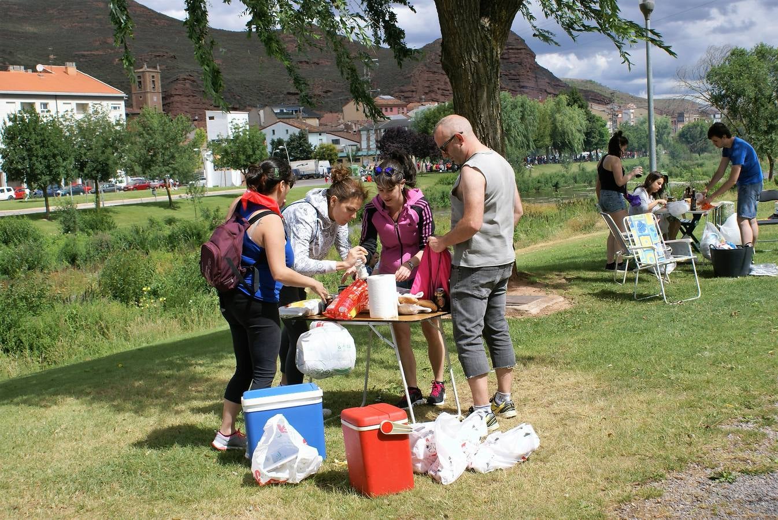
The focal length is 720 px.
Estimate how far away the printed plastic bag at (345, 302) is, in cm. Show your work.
Opposite edges: (325, 316), (367, 283)
Physical size: about 34.9 cm
Size in the image = sqrt((367 - 325)^2 + (316 - 283)^2) = 53 px
Depth = focal length * physical size / size in the image = 720 * 34.9 / 53 = 474.1 cm
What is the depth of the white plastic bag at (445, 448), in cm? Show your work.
Opposite edges: (454, 415), (446, 484)
Physical size: about 38.5 cm
Size in the image = sqrt((454 - 446)^2 + (484 - 415)^2) = 69 px
Depth = focal length * physical size / size in the image = 720 * 38.5 / 69 = 401.7 cm
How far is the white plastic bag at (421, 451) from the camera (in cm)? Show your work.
Opposite edges: (421, 422), (424, 474)
Physical size: about 28.9 cm
Size in the image = sqrt((424 - 421)^2 + (474 - 422)^2) = 52 px
Depth = focal length * physical size / size in the image = 720 * 28.9 / 52 = 400.2 cm
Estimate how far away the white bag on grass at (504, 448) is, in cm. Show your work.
Opposite edges: (470, 461), (539, 439)
Physical size: about 41.1 cm
Size in the image = sqrt((539 - 470)^2 + (461 - 439)^2) = 72 px
Depth = focal length * physical size / size in the image = 720 * 41.1 / 72 = 411.0 cm
